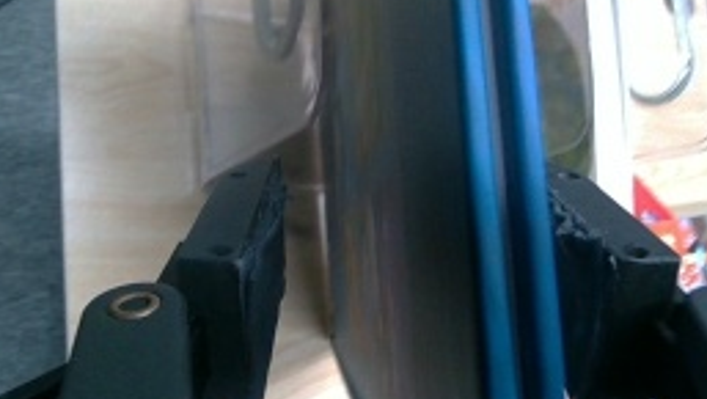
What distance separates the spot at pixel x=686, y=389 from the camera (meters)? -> ~0.07 meters
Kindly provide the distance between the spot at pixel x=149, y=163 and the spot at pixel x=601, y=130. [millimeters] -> ~225 millimeters
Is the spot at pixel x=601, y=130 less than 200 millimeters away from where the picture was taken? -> No
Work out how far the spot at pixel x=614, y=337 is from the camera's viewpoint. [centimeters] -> ~8 centimeters
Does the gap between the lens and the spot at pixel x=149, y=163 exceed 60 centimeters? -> No
